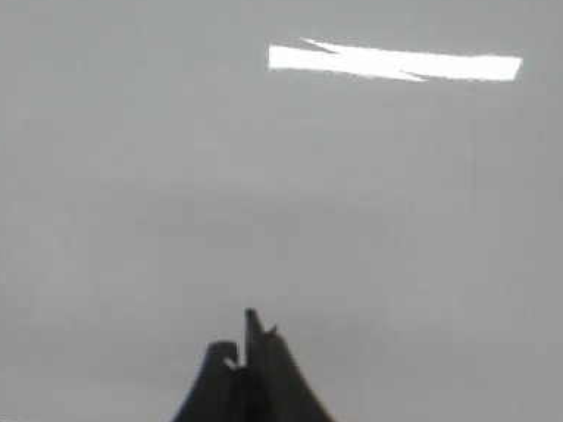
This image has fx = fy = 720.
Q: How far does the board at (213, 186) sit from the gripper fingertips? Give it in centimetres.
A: 23.8 centimetres
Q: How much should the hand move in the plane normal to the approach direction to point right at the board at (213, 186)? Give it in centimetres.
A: 1.6 centimetres left / 4.8 centimetres down
